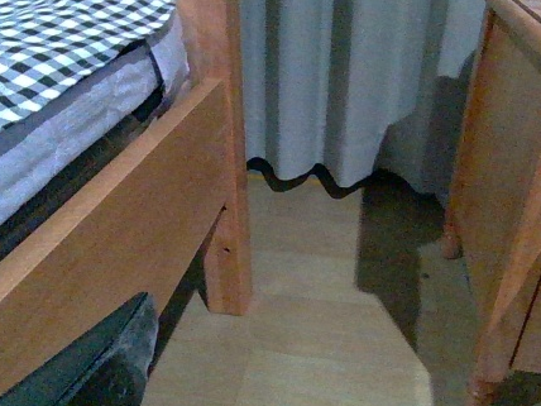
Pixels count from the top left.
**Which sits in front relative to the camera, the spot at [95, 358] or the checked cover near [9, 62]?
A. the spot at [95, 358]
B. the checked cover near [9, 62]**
A.

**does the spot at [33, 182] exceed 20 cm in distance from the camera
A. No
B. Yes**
B.

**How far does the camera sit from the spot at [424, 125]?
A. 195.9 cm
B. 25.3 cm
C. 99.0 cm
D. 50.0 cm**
C.

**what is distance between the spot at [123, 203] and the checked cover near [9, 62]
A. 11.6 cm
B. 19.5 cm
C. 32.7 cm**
A.

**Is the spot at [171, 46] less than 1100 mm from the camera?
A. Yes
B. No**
A.

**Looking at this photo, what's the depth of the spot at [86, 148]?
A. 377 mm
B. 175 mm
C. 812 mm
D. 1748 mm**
A.

